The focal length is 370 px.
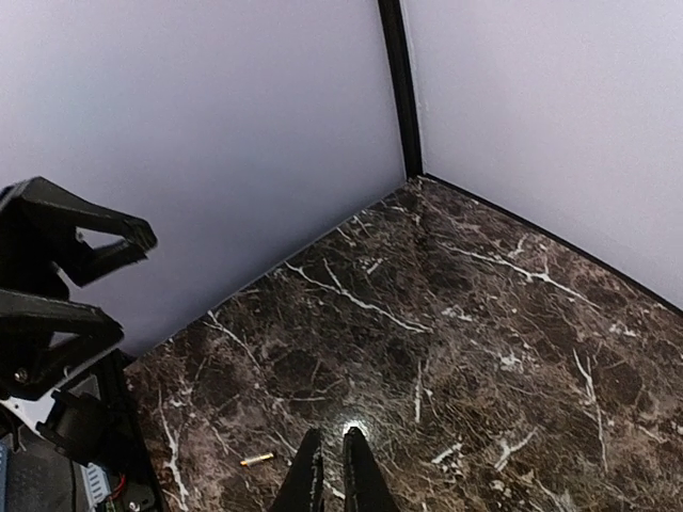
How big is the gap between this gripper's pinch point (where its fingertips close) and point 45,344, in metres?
0.142

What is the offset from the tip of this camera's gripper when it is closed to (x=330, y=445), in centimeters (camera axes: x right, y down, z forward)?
(-0.2, 17.2, 30.3)

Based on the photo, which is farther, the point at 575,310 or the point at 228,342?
the point at 228,342

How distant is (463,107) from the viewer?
602 millimetres

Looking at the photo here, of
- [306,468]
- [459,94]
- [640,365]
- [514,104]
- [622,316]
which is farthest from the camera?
[459,94]

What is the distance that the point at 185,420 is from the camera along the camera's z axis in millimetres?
455

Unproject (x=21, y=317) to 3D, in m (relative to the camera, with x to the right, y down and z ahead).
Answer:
(-0.114, 0.022, 0.100)

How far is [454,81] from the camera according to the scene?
0.586 metres

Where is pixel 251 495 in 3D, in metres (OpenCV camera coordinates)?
(-0.095, 0.283, 0.364)

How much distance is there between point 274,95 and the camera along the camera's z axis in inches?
21.76

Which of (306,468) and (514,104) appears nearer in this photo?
(306,468)

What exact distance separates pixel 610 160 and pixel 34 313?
62.1cm

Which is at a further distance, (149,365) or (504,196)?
(504,196)

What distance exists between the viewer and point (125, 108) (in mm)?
423

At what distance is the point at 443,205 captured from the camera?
0.672 m

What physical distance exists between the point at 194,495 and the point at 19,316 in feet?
1.286

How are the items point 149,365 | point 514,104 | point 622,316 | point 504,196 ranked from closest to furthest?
point 622,316 → point 514,104 → point 149,365 → point 504,196

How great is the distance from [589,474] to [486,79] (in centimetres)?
59.0

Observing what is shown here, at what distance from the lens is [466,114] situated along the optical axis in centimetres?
60.4

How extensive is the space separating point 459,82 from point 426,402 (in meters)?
0.528

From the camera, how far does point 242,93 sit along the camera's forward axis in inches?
20.42

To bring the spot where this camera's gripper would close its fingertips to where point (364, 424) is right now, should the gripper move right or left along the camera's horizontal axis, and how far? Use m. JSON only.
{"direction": "right", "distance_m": 0.039}

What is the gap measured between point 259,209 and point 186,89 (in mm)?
250

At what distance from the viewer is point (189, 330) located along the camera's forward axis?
581 millimetres

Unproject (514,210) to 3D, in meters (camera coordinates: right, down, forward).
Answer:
(0.344, -0.087, 0.625)

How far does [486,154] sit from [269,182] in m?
0.399

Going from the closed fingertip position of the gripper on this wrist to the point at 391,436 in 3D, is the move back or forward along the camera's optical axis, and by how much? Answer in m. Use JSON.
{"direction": "forward", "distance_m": 0.295}
